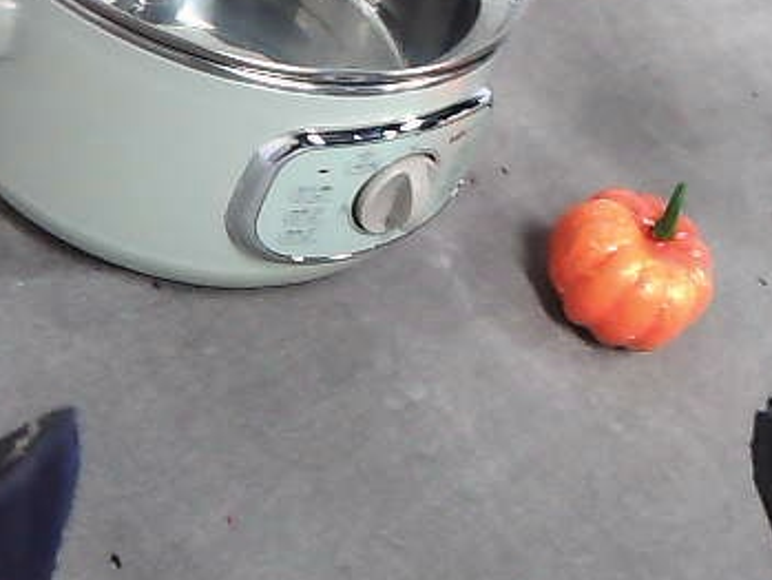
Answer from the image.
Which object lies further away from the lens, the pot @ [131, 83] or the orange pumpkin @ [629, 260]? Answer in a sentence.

Between the pot @ [131, 83] and the orange pumpkin @ [629, 260], the more distant from the lens is the orange pumpkin.

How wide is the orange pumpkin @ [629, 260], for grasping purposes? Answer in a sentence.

In reality, the orange pumpkin @ [629, 260] is 7.9 centimeters wide.

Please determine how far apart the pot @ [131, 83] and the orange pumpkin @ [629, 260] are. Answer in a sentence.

The vector from the pot @ [131, 83] to the orange pumpkin @ [629, 260] has a length of 25.1 centimeters.

